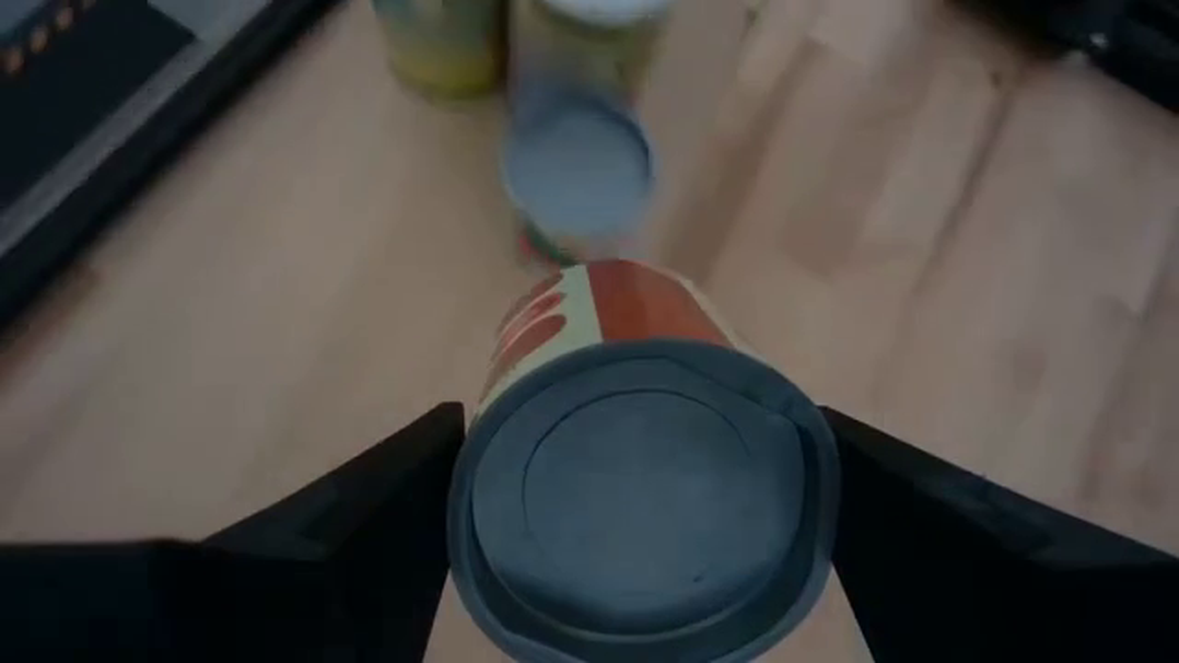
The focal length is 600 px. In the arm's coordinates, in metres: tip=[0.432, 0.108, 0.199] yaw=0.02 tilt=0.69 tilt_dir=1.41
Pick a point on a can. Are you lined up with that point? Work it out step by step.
Can: pixel (634, 468)
Spot straight below the gripper: (648, 440)
Offset right in the image ~ -0.005 m
Offset up in the image ~ -0.007 m
Image right, in the arm's axes = (cos(yaw), sin(yaw)) = (cos(0.02), sin(0.02)) = (1.000, 0.020)
Image up, in the arm's axes = (-sin(yaw), cos(yaw)) = (-0.020, 1.000)
Move = offset right * image right + offset up * image up = -0.005 * (1.000, 0.020) + (-0.007) * (-0.020, 1.000) = (-0.005, -0.007) m
Target = tip + move = (0.432, 0.108) + (-0.005, -0.007) = (0.427, 0.101) m
Distance to move = sqrt((-0.005)**2 + (-0.007)**2) = 0.009 m
Lined up (within 0.02 m)? 0.009 < 0.02, so yes
